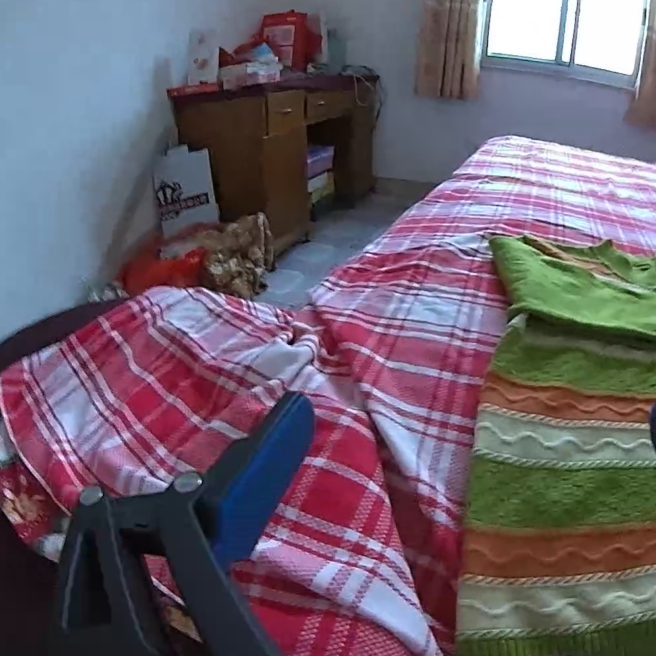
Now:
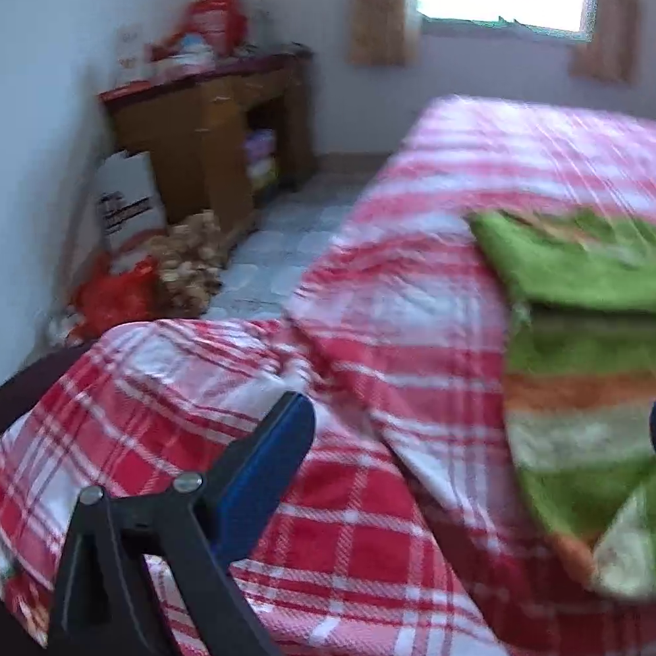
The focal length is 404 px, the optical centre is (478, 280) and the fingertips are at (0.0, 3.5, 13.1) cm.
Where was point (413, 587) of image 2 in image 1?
[353, 531]
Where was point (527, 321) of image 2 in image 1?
[520, 329]
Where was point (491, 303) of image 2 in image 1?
[494, 311]
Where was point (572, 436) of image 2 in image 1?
[540, 438]
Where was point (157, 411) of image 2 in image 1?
[179, 357]
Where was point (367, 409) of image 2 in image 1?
[359, 382]
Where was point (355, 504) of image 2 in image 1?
[326, 453]
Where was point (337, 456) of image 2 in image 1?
[321, 412]
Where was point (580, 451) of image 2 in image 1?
[544, 451]
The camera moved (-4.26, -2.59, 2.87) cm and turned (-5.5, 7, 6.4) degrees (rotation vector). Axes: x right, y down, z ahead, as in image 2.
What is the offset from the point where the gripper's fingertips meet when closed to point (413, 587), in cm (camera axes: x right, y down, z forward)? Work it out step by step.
In image 1: (353, 531)
Lens distortion: too large to triangulate
Estimated depth ≈ 15.7 cm
Right of the camera ≈ -3.3 cm
Down from the camera ≈ 15.4 cm
Offset = (right, down, depth) - fingertips = (-3.3, 15.4, 15.7) - (0.0, 3.5, 13.1) = (-3.3, 11.9, 2.6) cm
Would the fingertips close on that exact spot? no
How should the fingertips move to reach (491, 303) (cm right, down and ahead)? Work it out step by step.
In image 1: (494, 311)
Lens distortion: small
Without the rotation = (494, 311) rotated by (5.5, -7, -6.4) degrees = (446, 273)
Shift in x = 446 - 491 = -45 px
Pixels from centre = 446 - 478 = -32 px
Depth = (focal length × move right - pixels from centre × move ahead) / shift = (404 × (-4.26) - (-32) × 2.87) / (-45) = (-1721.04 - (-91.84)) / (-45) = -1629.2 / (-45) = 36.2 cm
Right of the camera = (x - centre x) × depth / focal length = (491 - 478) × 36.2 / 404 = 1.2 cm
Down from the camera = (y - centre y) × depth / focal length = (303 - 280) × 36.2 / 404 = 2.1 cm
Offset = (right, down, depth) - fingertips = (1.2, 2.1, 36.2) - (0.0, 3.5, 13.1) = (1.2, -1.4, 23.1) cm
Would the fingertips close on that exact spot? no
